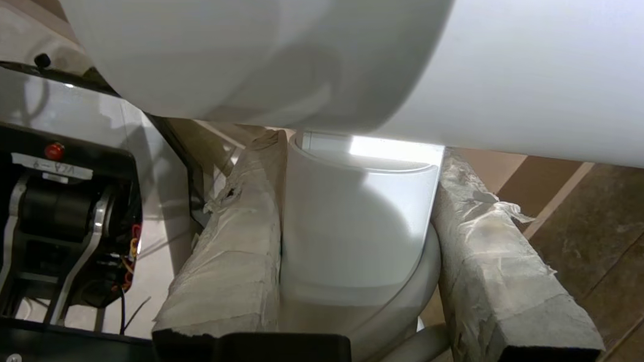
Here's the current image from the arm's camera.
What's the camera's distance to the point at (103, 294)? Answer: 81 cm
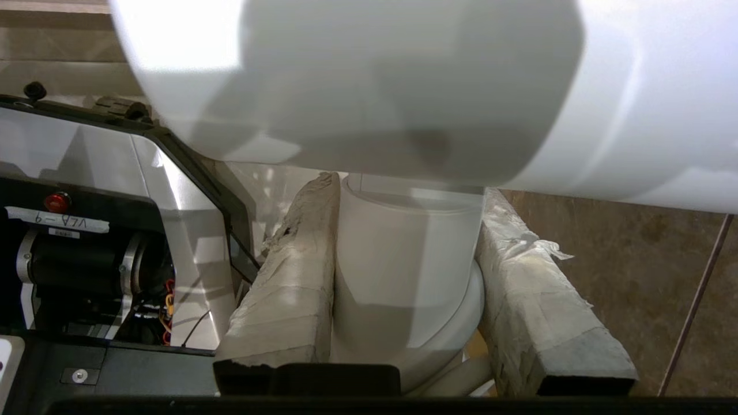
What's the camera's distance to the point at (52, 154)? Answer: 48 cm
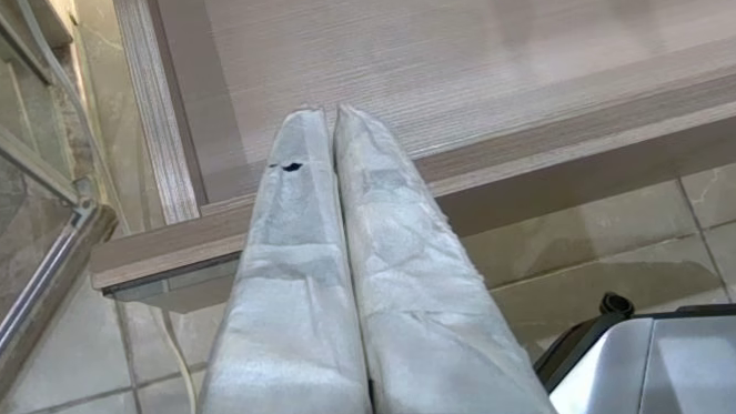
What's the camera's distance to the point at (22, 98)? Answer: 55 cm
